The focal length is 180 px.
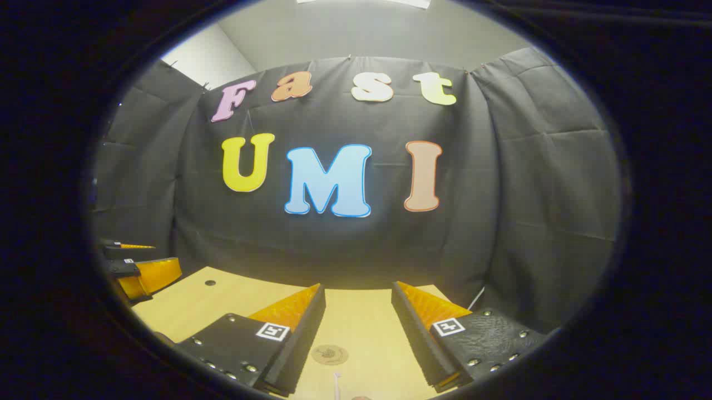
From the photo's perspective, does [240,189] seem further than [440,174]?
Yes

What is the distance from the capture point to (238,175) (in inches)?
28.82

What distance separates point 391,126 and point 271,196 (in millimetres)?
588

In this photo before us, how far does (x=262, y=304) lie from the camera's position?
54.2cm

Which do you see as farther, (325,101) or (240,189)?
(240,189)

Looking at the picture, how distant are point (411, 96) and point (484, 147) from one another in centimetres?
40.8

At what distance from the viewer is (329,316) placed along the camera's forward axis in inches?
20.26

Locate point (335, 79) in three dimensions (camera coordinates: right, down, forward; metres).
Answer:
(-0.070, -0.734, 0.628)

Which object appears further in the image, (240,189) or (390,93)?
(240,189)

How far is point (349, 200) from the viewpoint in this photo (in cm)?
66.4

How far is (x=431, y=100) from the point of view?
1.979 ft

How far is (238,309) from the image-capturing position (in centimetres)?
47.8

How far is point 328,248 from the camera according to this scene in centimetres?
70.2

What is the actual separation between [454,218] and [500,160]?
390 mm

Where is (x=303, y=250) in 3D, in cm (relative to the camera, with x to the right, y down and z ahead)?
(-18.9, 15.1, 71.7)

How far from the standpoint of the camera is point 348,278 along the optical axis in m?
0.712

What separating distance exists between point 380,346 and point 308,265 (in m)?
0.467

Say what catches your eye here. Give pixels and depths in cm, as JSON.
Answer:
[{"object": "round coaster", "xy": [329, 354], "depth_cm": 32.7}]
